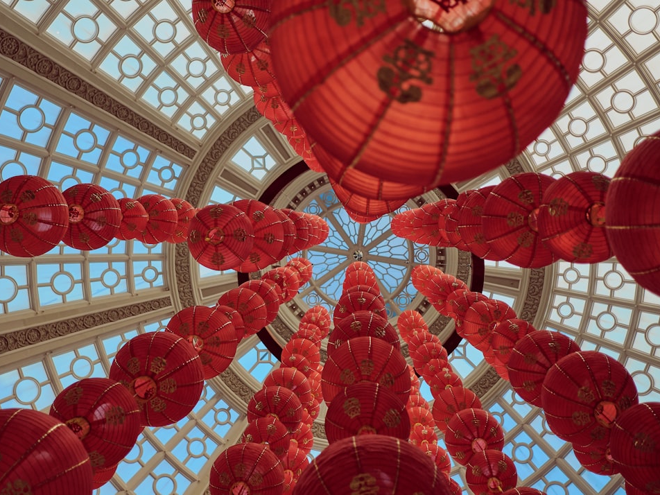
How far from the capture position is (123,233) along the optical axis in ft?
25.4

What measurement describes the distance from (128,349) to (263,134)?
12381 millimetres

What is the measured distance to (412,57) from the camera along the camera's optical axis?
2398mm

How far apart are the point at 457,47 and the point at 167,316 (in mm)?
15079

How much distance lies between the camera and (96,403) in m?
4.75

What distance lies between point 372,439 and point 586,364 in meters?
3.04

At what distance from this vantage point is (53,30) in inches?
434

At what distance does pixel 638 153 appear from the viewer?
11.8 ft

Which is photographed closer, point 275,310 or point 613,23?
point 275,310

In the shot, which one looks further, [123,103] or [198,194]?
[198,194]

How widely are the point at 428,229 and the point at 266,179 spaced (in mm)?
9466

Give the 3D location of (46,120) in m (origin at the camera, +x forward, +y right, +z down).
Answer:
(11.79, -7.52, -3.37)

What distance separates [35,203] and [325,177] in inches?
499

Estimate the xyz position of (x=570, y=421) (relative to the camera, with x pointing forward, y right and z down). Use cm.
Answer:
(537, 287, 207)

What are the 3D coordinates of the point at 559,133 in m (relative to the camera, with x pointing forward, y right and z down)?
(13.88, 7.07, -3.51)

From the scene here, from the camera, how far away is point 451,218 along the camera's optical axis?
7750 millimetres

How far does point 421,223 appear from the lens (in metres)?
9.33

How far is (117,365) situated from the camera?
17.6ft

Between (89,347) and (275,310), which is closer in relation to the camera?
(275,310)

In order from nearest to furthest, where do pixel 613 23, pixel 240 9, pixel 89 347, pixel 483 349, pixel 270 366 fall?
pixel 240 9
pixel 483 349
pixel 613 23
pixel 89 347
pixel 270 366

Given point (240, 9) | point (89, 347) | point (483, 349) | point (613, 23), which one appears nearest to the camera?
point (240, 9)

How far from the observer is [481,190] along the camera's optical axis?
6.93 meters

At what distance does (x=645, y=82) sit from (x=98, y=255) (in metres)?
16.2
